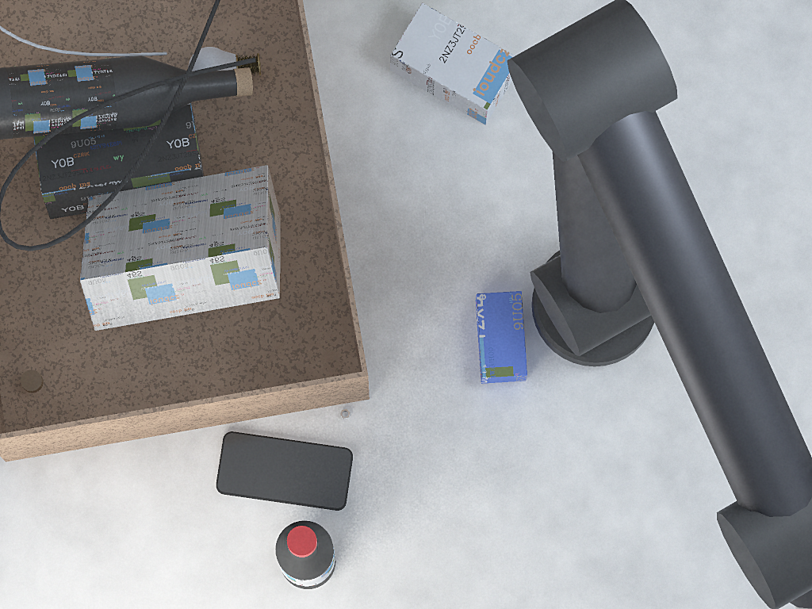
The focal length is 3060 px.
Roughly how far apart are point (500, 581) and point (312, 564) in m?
0.257

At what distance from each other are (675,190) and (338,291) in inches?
29.12

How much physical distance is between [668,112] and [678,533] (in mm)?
467

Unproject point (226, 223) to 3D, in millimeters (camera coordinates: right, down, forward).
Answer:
(-188, -85, 3208)

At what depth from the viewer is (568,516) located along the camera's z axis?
331.2cm

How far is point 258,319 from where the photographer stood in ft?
10.972

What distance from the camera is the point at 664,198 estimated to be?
2.678 metres

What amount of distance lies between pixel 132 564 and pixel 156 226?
0.372 meters

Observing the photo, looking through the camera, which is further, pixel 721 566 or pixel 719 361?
pixel 721 566

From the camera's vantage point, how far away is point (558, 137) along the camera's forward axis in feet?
8.685

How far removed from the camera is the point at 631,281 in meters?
3.152

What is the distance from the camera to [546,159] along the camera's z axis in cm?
338.0

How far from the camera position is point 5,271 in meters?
3.352

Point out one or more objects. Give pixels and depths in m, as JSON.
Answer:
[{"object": "phone", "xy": [284, 471], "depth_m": 3.310}]

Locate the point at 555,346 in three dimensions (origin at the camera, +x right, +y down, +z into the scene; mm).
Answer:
(162, 46, 3311)

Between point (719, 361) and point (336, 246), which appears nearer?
point (719, 361)

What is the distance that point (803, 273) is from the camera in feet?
11.021

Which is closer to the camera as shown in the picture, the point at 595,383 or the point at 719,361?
the point at 719,361
